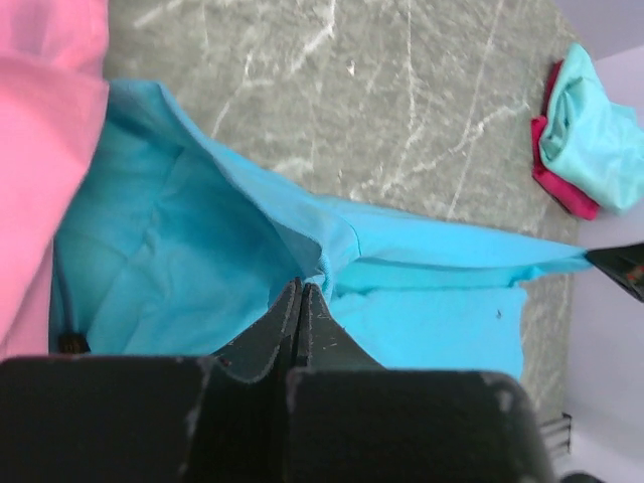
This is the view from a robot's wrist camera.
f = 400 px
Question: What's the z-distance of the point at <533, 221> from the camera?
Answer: 0.629 metres

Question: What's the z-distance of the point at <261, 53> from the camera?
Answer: 0.321 metres

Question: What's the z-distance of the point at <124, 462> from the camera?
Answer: 0.029 metres

